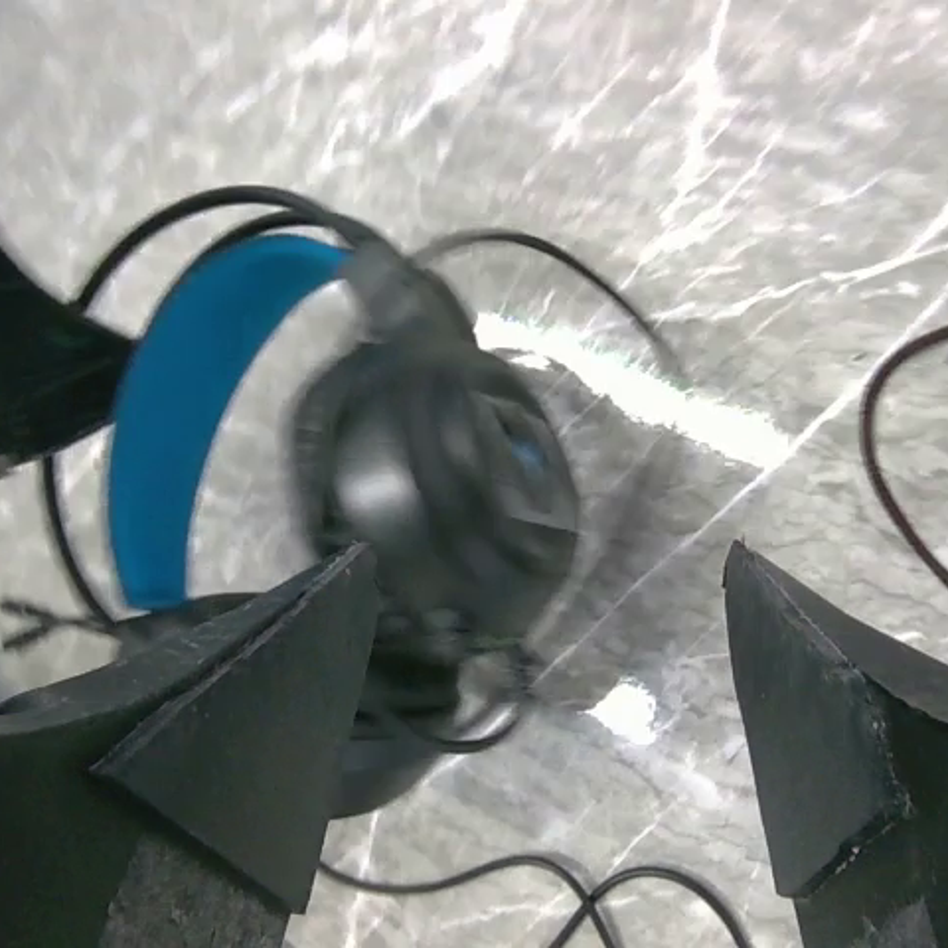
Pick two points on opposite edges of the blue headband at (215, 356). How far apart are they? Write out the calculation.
Actual size ≈ 14.1 cm
Endpoints: (116, 568), (272, 235)
Apparent size = √((272 - 116)² + (568 - 235)²) = 368 px
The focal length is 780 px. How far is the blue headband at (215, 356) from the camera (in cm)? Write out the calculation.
Distance from the camera = focal length × actual size / apparent size = 780 × 14.1 / 368 = 29.9 cm
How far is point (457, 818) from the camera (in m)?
0.347
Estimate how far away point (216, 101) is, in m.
0.460
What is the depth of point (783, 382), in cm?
31.9
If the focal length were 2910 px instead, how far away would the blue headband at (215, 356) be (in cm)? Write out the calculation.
Distance from the camera = focal length × actual size / apparent size = 2910 × 14.1 / 368 = 111.5 cm
